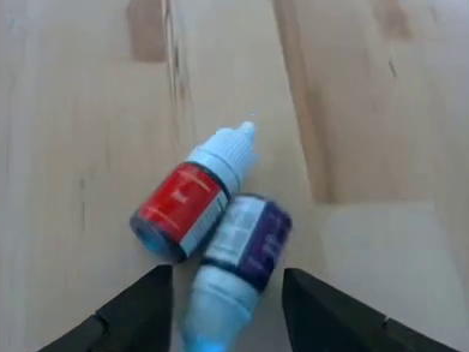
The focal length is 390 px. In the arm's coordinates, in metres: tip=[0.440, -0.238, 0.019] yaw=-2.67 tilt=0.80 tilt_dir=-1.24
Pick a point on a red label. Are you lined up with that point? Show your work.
Red label: pixel (181, 207)
Spot straight below the gripper: (235, 287)
Gap right in the image ≈ -0.017 m
Gap up in the image ≈ 0.020 m
Image right, in the arm's axes = (cos(yaw), sin(yaw)) = (cos(-2.67), sin(-2.67)) = (-0.891, -0.454)
Image up, in the arm's axes = (-sin(yaw), cos(yaw)) = (0.454, -0.891)
Move = gap right · image right + gap up · image up = -0.017 · (-0.891, -0.454) + 0.020 · (0.454, -0.891) = (0.024, -0.010) m
Target = tip + move = (0.440, -0.238) + (0.024, -0.010) = (0.464, -0.248) m
Distance to move = √(0.024² + (-0.010)²) = 0.026 m
Lined up (within 0.02 m)? 0.026 ≥ 0.02, so no
